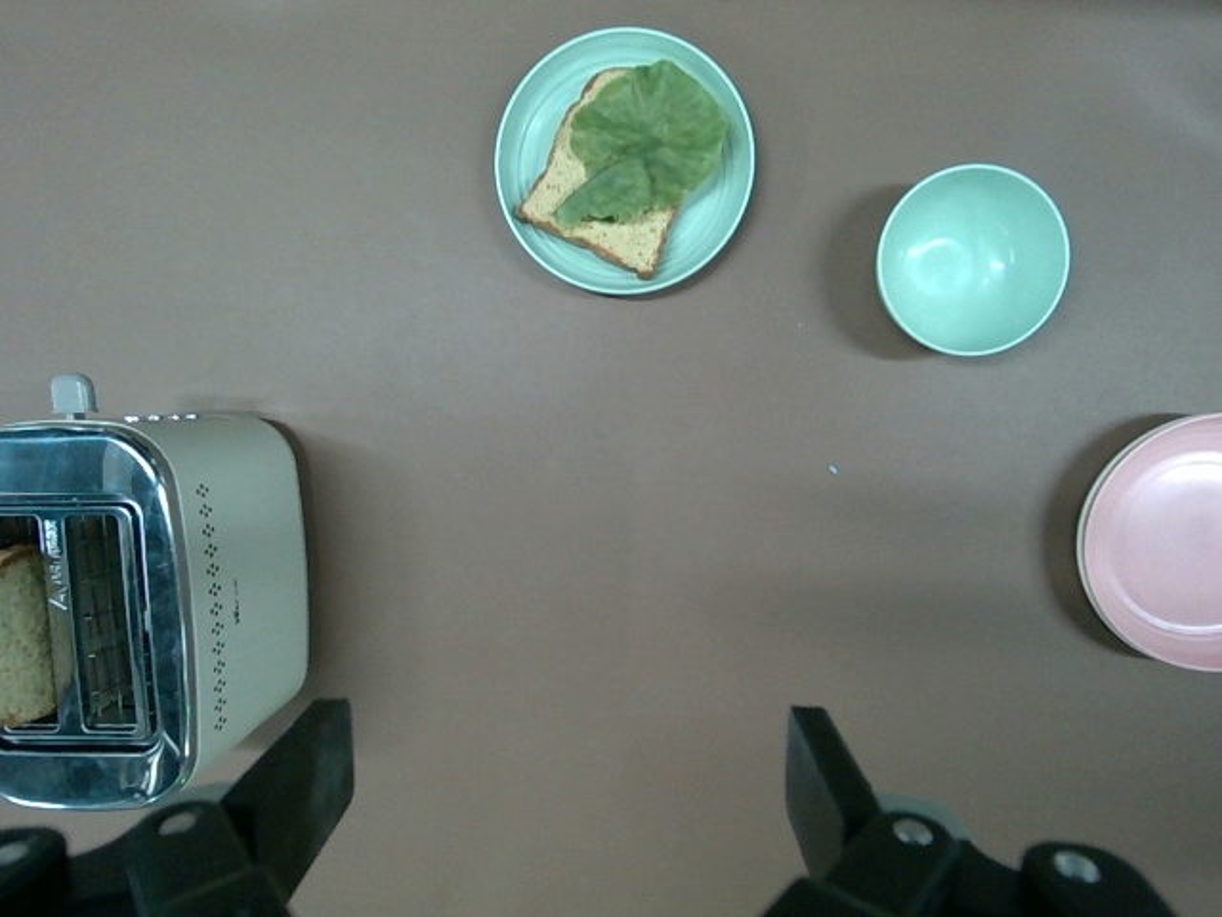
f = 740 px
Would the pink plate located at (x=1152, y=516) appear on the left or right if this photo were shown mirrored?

left

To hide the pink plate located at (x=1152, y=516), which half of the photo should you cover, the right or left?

right

